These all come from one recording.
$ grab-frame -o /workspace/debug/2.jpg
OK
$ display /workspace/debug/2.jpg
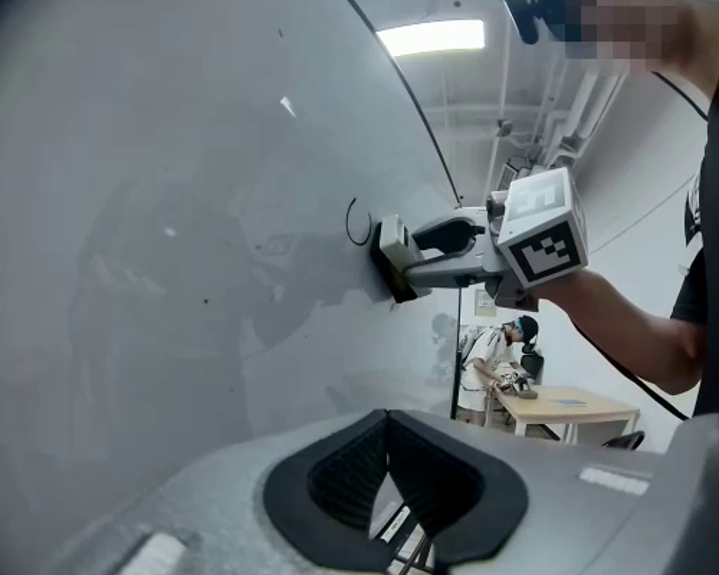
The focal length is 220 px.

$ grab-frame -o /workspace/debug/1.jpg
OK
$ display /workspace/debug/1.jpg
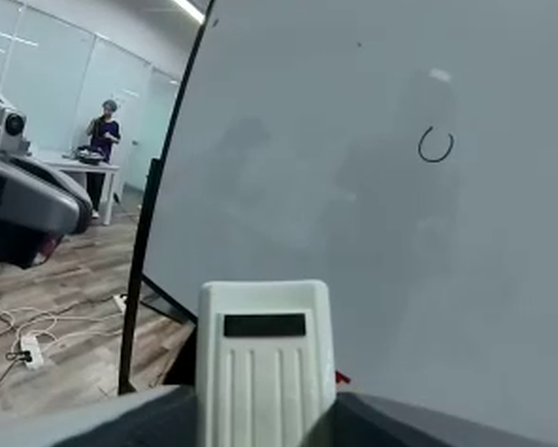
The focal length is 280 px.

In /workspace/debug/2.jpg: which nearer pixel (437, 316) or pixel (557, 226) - Pixel (557, 226)
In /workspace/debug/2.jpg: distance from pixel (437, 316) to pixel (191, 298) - 0.52 meters
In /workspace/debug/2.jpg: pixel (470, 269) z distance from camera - 0.21 meters
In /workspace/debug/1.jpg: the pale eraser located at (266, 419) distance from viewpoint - 0.09 meters
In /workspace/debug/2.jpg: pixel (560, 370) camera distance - 2.38 meters
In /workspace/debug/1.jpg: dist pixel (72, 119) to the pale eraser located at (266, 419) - 4.63 meters
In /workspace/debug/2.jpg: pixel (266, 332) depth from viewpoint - 0.16 meters
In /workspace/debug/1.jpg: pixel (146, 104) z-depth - 4.39 meters
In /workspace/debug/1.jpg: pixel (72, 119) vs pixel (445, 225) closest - Pixel (445, 225)
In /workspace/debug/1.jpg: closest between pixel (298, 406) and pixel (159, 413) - Pixel (159, 413)
